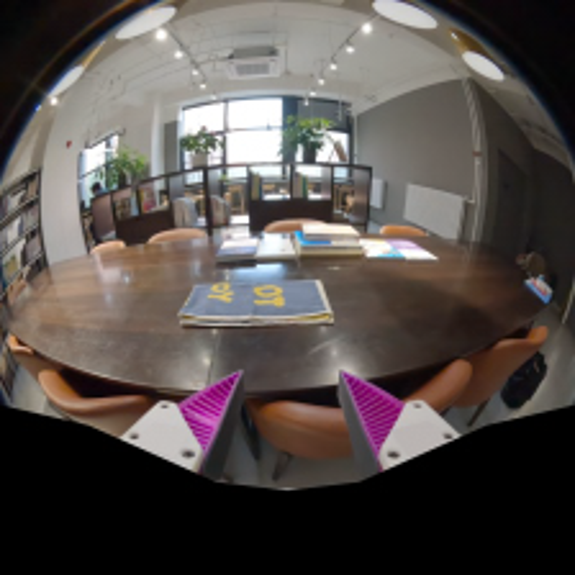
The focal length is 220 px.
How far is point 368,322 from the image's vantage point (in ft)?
1.65

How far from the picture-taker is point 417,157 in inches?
115.82

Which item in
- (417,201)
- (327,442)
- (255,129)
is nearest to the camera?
(327,442)

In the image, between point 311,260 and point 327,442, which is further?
point 311,260

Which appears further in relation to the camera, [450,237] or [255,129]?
[255,129]

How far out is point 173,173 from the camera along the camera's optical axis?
165.9 cm

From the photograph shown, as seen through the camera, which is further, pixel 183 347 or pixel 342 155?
pixel 342 155

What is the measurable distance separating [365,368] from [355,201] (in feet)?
7.29

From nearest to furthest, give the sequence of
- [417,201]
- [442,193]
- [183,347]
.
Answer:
[183,347]
[442,193]
[417,201]

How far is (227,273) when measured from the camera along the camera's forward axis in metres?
0.74

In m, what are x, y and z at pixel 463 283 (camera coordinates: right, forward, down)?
(0.686, 0.677, -0.012)

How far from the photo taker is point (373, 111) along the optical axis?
3780mm

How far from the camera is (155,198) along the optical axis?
1877mm

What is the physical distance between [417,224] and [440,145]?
152.3 centimetres

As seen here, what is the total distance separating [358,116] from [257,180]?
515.0 cm

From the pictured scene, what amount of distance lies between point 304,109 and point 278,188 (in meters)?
2.58

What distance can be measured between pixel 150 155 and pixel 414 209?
6324 mm

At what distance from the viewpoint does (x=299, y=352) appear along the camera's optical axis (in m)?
0.42

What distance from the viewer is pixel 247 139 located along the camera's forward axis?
16.572 ft

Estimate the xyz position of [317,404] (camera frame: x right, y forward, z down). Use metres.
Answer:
(0.052, 0.362, 0.211)

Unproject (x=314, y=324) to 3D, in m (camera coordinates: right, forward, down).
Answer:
(0.059, 0.498, 0.085)

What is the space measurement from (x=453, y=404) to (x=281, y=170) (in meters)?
6.00

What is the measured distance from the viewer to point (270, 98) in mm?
4492
